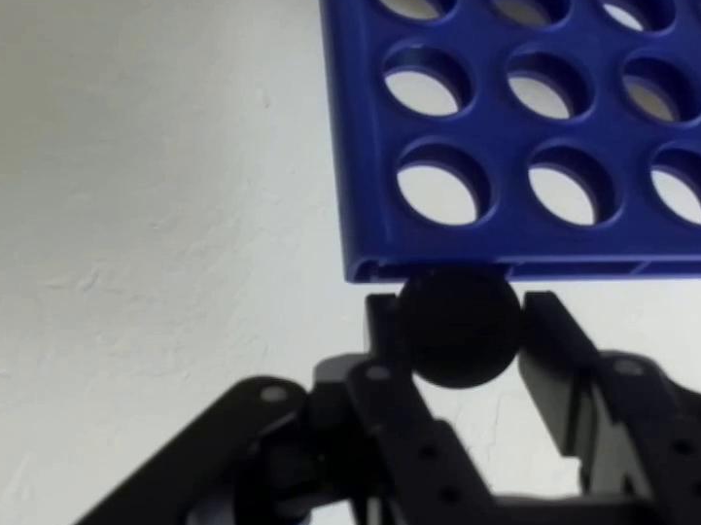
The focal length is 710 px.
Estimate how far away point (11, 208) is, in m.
0.266
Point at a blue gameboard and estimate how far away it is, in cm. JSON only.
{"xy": [607, 93], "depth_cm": 18.9}
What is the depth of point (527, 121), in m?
0.180
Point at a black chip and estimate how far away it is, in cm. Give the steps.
Location: (460, 341)
Edge pixels: (458, 266), (458, 388)
Size in the image = 388 − 266 = 122 px
True size ≈ 2.8 cm
Depth = focal length × true size ÷ size in the image = 710 × 2.8 ÷ 122 = 16.3 cm
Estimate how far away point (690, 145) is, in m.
0.188
